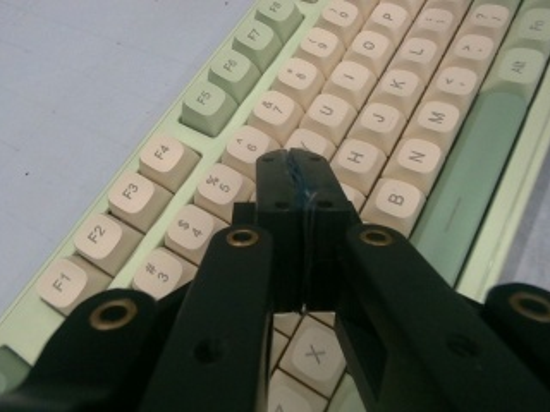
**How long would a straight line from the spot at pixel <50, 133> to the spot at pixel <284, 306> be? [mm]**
190 mm

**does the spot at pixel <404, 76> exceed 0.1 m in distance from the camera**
yes

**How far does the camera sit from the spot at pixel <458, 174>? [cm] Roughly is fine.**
13 cm

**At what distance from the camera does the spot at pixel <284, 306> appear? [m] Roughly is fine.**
0.09 m

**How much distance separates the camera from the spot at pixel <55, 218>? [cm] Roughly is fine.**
18 cm

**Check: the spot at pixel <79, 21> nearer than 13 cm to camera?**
no

